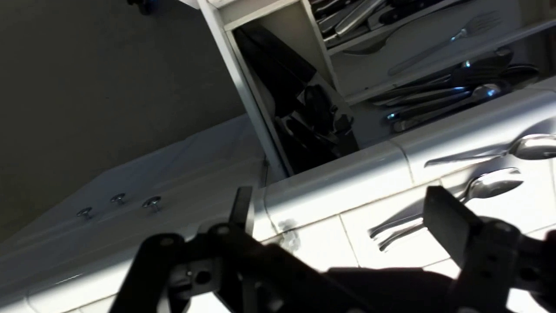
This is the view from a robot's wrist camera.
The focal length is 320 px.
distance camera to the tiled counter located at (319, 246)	36.1 centimeters
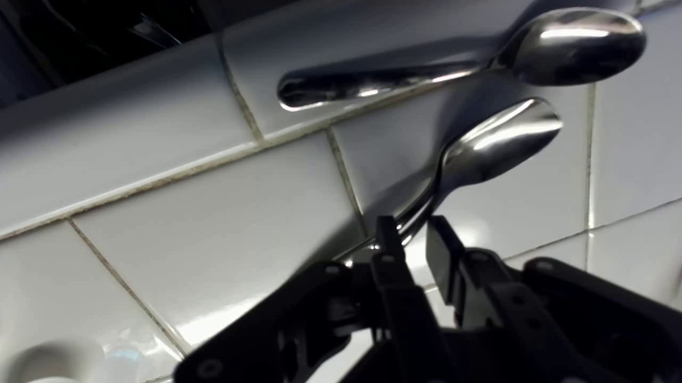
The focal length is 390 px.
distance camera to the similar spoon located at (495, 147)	16.4 centimeters
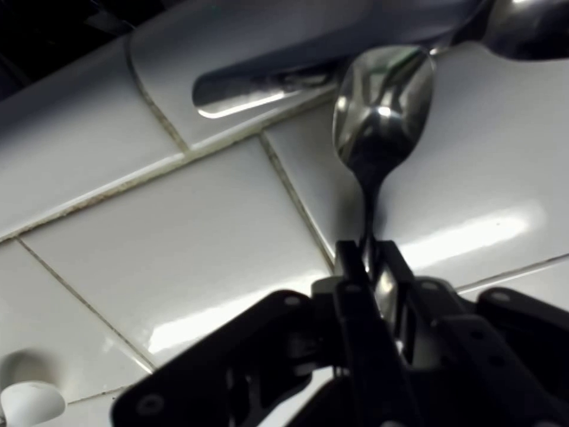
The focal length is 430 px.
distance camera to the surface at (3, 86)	27.8 centimeters
